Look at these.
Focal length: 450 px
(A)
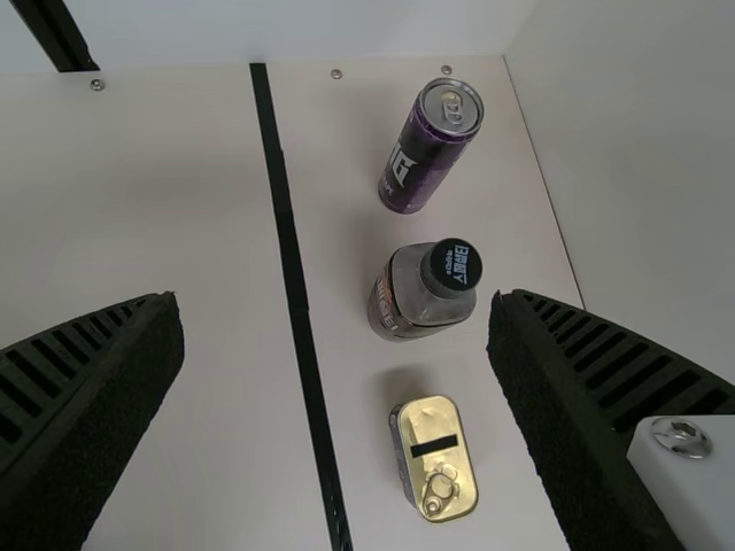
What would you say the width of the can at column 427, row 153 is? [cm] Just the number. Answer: 5.3
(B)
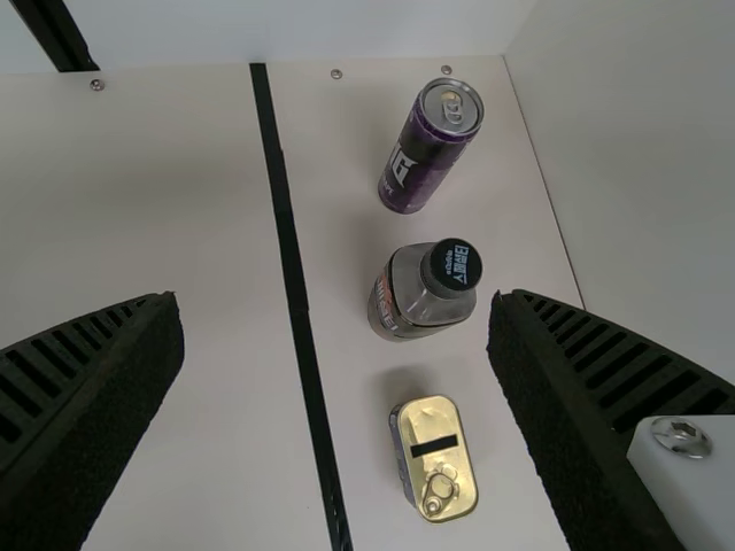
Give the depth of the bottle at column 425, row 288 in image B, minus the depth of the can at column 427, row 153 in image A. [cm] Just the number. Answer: -5.7
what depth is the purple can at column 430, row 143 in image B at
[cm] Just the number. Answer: 36.4
